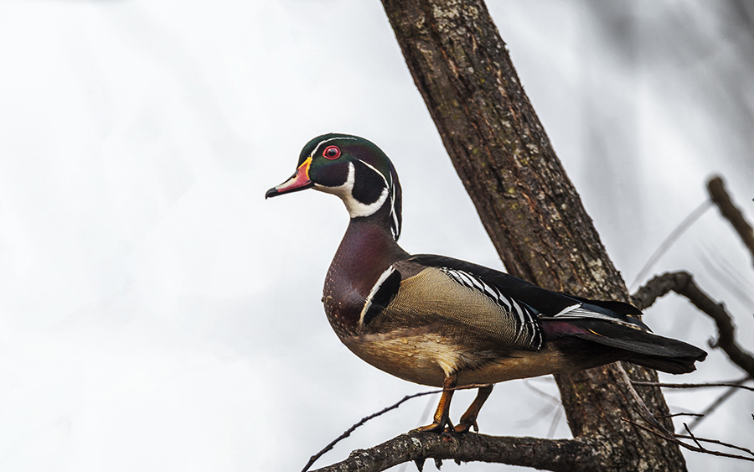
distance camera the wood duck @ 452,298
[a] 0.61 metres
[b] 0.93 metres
[b]
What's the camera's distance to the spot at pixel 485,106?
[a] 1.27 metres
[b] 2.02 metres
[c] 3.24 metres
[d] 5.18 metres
[a]
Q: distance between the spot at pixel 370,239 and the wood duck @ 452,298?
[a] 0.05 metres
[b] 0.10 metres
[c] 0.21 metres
[b]
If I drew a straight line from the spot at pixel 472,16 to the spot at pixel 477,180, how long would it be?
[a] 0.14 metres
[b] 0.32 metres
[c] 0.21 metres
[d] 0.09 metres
[c]
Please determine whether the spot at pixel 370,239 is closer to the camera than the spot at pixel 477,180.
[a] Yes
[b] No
[a]
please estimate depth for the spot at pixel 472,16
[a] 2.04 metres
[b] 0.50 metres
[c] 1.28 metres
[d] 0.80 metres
[c]
